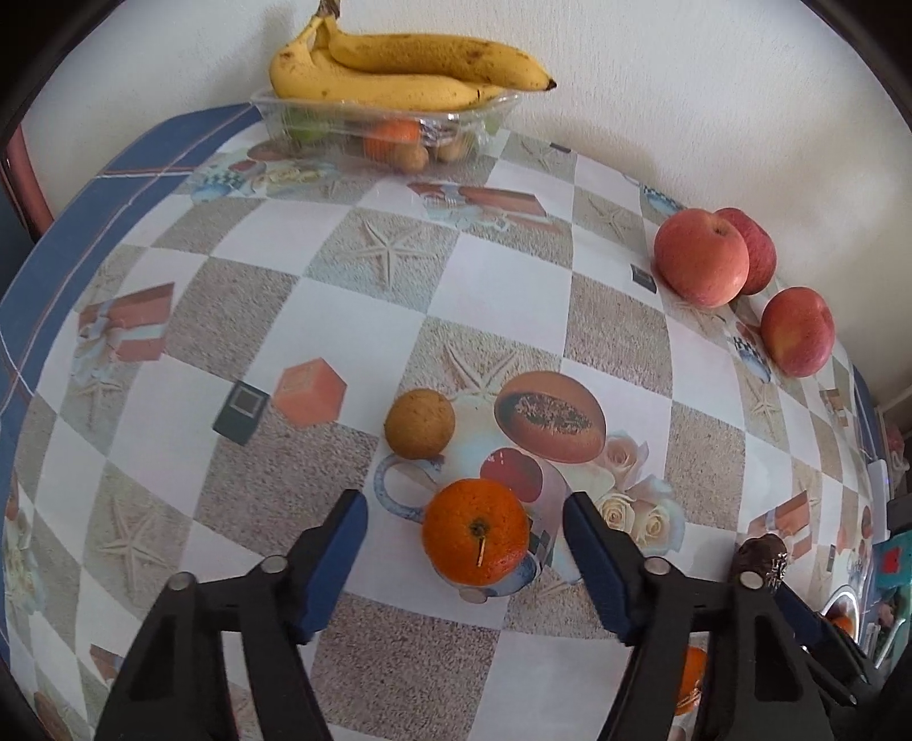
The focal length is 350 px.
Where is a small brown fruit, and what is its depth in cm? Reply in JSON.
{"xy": [419, 426], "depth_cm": 11.7}
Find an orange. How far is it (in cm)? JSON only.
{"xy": [476, 523], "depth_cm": 10.5}
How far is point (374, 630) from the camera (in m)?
0.110
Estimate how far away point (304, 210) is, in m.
0.178
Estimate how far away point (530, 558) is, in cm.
13.1
